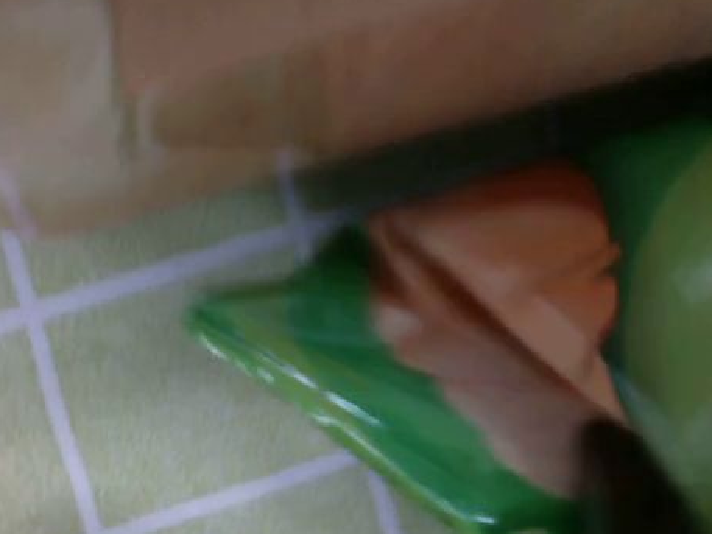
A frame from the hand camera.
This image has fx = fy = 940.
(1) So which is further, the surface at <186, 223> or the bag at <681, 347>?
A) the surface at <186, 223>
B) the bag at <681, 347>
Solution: A) the surface at <186, 223>
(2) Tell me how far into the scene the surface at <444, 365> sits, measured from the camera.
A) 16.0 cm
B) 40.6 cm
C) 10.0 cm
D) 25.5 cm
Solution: C) 10.0 cm
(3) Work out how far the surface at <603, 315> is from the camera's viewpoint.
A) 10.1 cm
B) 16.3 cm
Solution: A) 10.1 cm
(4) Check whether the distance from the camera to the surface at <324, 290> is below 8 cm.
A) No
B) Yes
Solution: A) No
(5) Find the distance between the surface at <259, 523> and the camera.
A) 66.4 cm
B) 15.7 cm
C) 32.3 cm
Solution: B) 15.7 cm
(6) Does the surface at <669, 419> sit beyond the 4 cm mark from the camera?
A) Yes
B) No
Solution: A) Yes
